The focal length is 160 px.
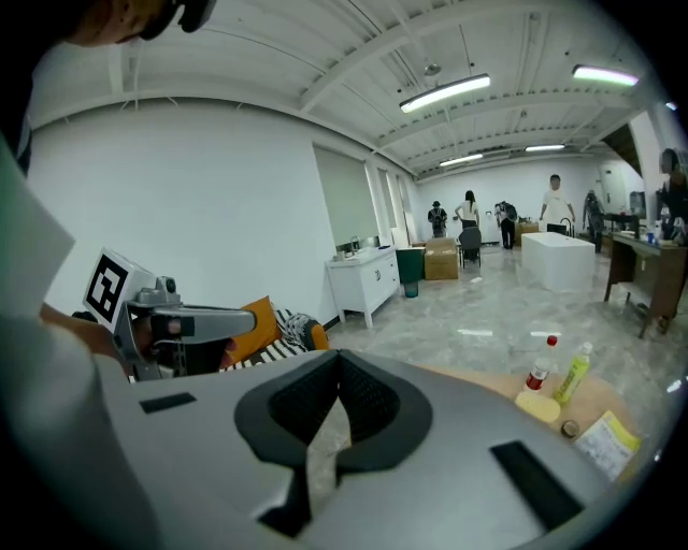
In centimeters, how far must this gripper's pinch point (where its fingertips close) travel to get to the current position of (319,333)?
96.1

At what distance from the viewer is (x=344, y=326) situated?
6.425 feet

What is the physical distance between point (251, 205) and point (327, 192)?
1216mm

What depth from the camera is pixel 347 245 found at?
2.523 m

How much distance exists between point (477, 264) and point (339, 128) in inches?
144.10

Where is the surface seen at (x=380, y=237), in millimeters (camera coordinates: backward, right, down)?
(-3361, 808, -726)

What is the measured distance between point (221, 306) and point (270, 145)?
5.509ft

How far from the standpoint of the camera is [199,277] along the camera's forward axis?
3.252 feet

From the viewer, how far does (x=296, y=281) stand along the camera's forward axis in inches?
64.88

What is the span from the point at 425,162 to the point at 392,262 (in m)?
3.631

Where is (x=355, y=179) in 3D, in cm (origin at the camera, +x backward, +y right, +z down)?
(-274.4, 24.3, -169.8)

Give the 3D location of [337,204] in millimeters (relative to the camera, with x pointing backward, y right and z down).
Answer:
(-2349, -77, -1022)

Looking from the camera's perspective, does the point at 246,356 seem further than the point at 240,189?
No

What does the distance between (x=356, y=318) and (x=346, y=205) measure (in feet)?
5.753

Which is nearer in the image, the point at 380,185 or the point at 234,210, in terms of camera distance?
the point at 234,210

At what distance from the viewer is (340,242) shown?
93.13 inches

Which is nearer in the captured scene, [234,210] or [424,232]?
[234,210]

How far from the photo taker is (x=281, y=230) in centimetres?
153.1

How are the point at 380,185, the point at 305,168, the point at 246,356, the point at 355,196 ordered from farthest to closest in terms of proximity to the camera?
the point at 380,185
the point at 355,196
the point at 305,168
the point at 246,356

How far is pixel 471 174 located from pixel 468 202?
181.1cm

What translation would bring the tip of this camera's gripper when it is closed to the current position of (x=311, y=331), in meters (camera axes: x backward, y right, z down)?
(-0.873, -0.188, 0.325)

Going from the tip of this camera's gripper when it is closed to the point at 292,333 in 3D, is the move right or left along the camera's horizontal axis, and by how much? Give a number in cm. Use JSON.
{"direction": "left", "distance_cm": 34.4}

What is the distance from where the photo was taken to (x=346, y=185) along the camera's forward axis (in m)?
2.557

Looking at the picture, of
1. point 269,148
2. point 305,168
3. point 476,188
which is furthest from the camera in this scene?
point 476,188

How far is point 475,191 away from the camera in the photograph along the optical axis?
12.319 ft

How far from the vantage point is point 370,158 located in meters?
2.958

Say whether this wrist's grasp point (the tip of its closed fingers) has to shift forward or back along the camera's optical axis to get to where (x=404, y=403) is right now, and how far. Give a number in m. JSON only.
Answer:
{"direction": "back", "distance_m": 0.054}
